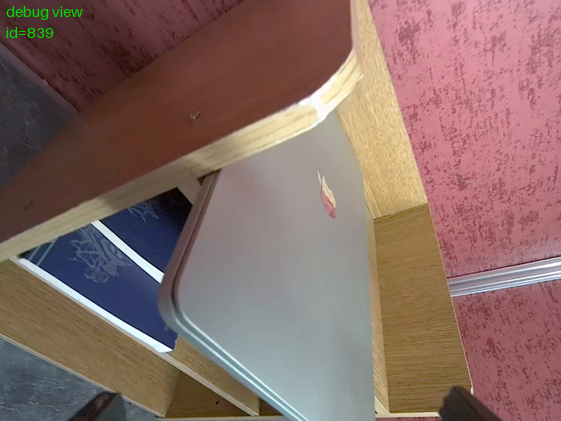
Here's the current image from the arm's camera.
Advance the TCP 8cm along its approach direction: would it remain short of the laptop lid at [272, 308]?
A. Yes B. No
B.
